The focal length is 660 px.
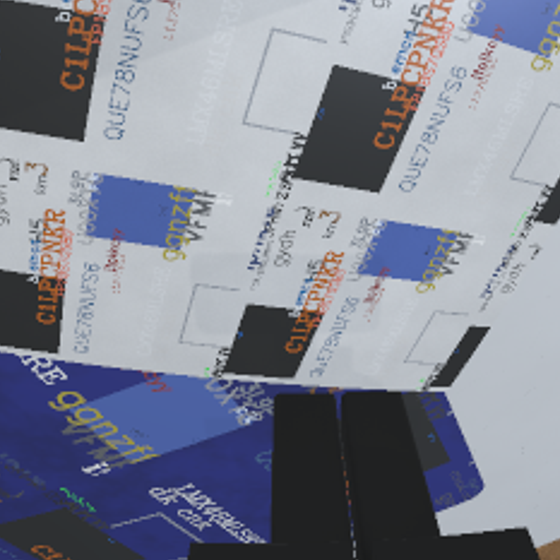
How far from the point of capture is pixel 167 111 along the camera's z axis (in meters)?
0.18

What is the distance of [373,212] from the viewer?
8.40 inches

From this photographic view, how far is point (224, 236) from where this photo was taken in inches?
8.33

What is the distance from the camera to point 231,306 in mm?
234
